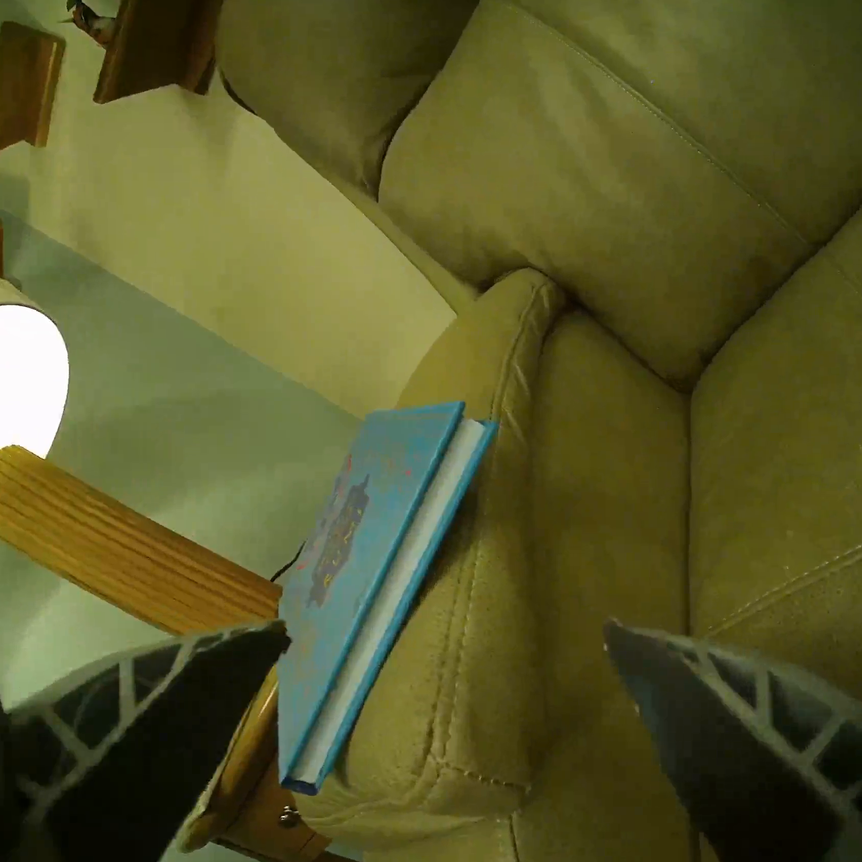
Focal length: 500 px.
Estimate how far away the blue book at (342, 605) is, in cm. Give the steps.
Real size ≈ 15.5 cm
Edges: (278, 740), (439, 405)
Size in the image = √((439 - 278)² + (740 - 405)²) = 372 px
Depth = focal length · real size / size in the image = 500 · 15.5 / 372 = 20.8 cm
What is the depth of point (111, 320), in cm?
121.5
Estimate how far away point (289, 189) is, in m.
1.03
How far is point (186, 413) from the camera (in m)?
1.19
